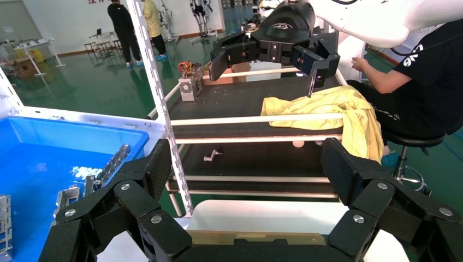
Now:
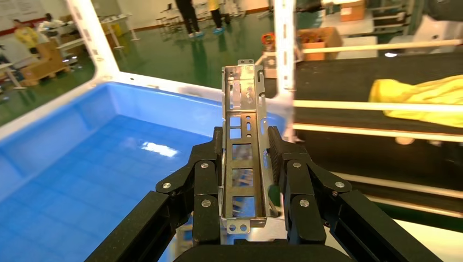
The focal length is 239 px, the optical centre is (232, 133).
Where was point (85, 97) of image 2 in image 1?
out of view
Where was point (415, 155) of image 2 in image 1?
[306, 154]
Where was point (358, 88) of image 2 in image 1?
[255, 105]
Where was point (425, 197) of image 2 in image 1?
[310, 186]
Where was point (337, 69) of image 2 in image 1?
[242, 90]
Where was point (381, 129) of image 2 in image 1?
[266, 136]
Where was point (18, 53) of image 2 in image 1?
out of view
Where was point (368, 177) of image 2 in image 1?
[271, 176]
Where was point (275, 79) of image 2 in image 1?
[190, 101]
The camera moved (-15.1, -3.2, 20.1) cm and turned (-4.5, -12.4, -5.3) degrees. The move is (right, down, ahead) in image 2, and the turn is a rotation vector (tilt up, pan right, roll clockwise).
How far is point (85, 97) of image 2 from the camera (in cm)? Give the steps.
Match in image 1: out of view, so can't triangulate
Depth: about 41.4 cm
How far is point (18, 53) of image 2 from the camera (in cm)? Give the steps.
Match in image 1: out of view, so can't triangulate
Depth: about 395.7 cm
